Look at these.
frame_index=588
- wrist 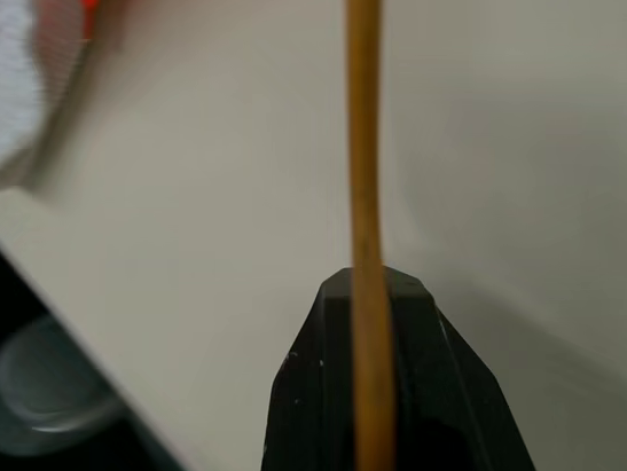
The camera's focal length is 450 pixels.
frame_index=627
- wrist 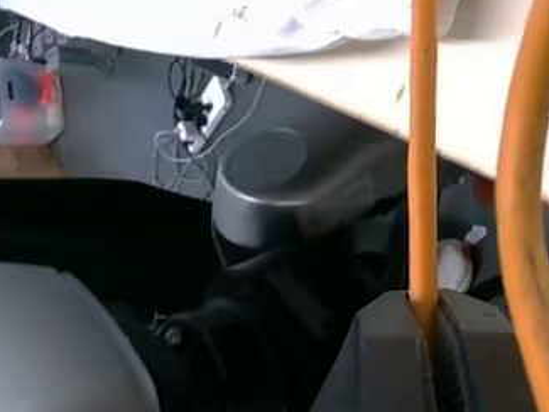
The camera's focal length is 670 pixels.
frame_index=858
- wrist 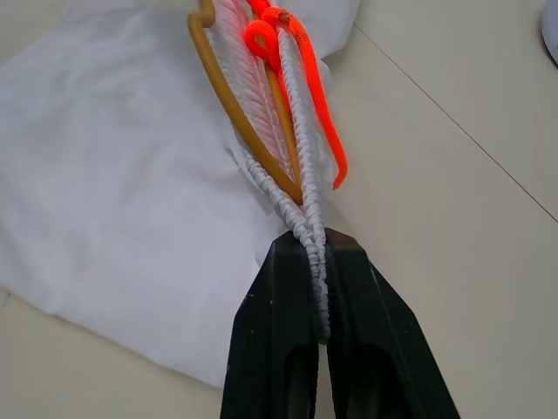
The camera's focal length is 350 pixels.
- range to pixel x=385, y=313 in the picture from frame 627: 3 inches
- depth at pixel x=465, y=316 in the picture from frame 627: 3 inches
